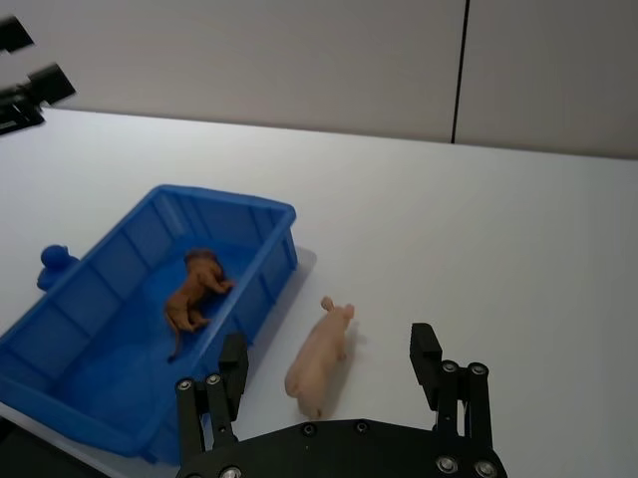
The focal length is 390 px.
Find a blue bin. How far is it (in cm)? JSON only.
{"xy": [85, 368], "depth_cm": 36.7}
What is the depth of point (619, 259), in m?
0.371
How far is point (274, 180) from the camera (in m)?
0.548
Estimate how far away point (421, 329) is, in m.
0.171
